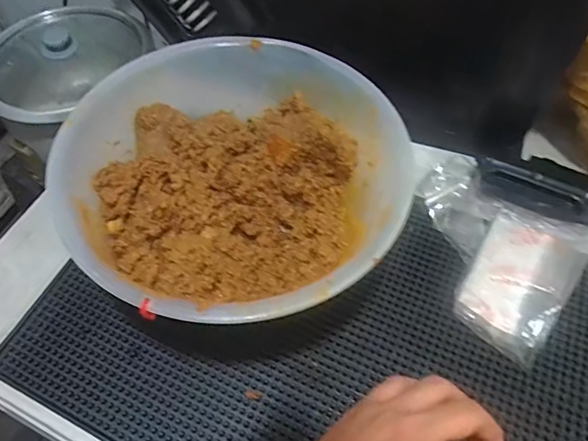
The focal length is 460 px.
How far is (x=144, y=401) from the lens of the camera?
1.063 feet

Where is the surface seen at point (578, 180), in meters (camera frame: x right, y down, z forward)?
(0.252, -0.036, 0.431)

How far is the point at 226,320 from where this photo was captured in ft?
0.800

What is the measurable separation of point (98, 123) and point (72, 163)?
0.130ft

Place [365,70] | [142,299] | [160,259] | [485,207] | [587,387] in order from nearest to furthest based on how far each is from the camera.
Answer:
[142,299], [160,259], [587,387], [485,207], [365,70]

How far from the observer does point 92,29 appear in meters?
0.659

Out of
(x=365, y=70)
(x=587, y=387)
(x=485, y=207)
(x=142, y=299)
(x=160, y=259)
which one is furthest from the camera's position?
(x=365, y=70)

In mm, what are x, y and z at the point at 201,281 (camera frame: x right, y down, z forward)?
(-63, 42, 306)

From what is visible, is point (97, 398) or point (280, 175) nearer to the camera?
point (97, 398)

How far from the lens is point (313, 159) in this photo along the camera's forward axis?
0.385 meters

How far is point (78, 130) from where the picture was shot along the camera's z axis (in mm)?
317

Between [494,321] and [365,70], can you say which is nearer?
[494,321]

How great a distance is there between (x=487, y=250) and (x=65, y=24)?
0.618m

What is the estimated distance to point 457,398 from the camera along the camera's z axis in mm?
294

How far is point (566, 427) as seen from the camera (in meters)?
0.333

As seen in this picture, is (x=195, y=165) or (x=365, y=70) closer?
(x=195, y=165)

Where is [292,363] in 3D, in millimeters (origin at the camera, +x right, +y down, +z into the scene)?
(-1, 107, 342)

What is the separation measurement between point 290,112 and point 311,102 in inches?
0.77

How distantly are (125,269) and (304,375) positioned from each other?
0.150m

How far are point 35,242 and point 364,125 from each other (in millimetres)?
293

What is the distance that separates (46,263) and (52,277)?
0.013 meters

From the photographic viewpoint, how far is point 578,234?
1.283 feet

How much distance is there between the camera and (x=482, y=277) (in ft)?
1.229
